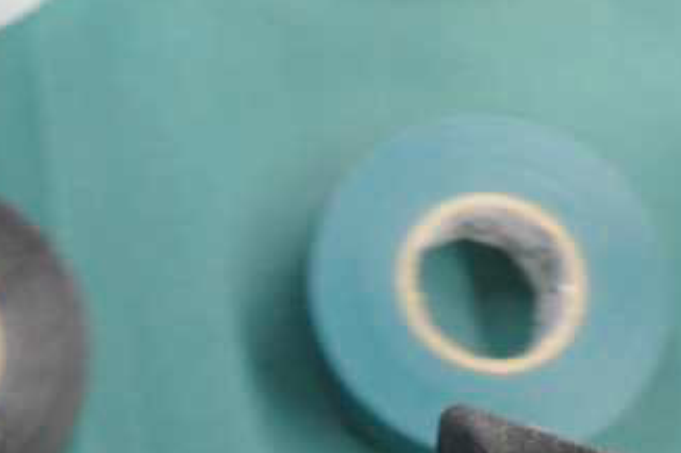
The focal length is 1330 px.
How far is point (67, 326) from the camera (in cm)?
24.7
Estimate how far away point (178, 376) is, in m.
0.266
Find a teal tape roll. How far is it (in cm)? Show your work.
Location: (510, 184)
Endpoints: (311, 299), (662, 262)
Span in pixels = √((662 − 311)² + (299 − 262)²) = 353 px
Real span ≈ 7.1 cm
Distance from the camera = focal length × real span / span in pixels = 1330 × 7.1 / 353 = 26.8 cm
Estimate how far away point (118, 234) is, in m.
0.273
